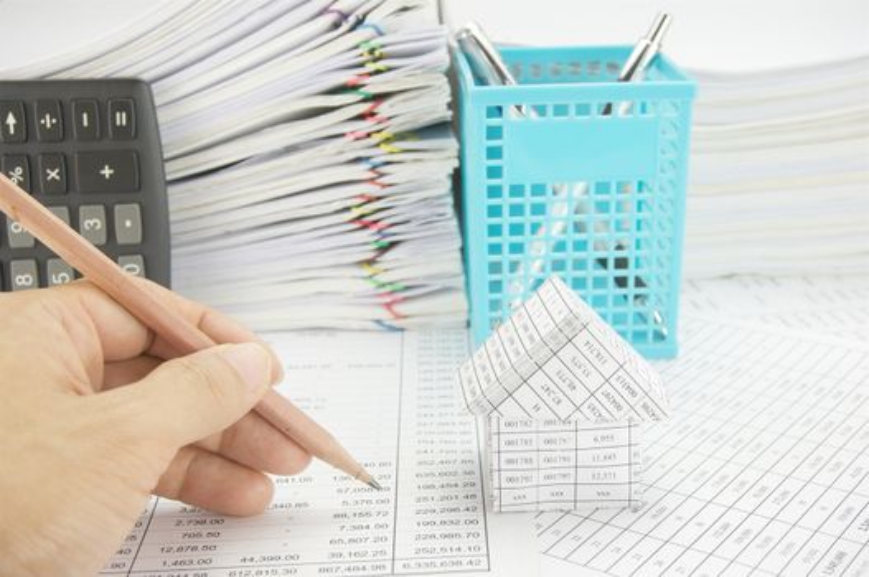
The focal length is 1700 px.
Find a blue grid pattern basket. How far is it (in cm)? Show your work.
Location: (577, 188)
Edge pixels: (551, 50), (643, 353)
Size in pixels = sqrt((643 - 551)^2 + (353 - 50)^2) = 317 px
Actual size: about 10.8 cm
Distance = focal length * actual size / size in pixels = 1700 * 10.8 / 317 = 57.9 cm
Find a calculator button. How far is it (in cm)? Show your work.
Location: (108, 172)
Edge pixels: (76, 172), (137, 172)
Size in pixels = 137 - 76 = 61 px
Actual size: about 2.1 cm
Distance = focal length * actual size / size in pixels = 1700 * 2.1 / 61 = 58.5 cm
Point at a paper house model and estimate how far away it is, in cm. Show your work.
Location: (561, 406)
Edge pixels: (540, 287), (581, 508)
Size in pixels = sqrt((581 - 540)^2 + (508 - 287)^2) = 225 px
Actual size: about 6.4 cm
Distance = focal length * actual size / size in pixels = 1700 * 6.4 / 225 = 48.4 cm
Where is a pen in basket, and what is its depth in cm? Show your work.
Location: (568, 192)
Edge pixels: (475, 23), (663, 337)
Size in pixels = sqrt((663 - 475)^2 + (337 - 23)^2) = 366 px
Actual size: about 12.8 cm
Distance = focal length * actual size / size in pixels = 1700 * 12.8 / 366 = 59.5 cm
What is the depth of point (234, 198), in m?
0.605
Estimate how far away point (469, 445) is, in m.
0.533
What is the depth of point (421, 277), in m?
0.613
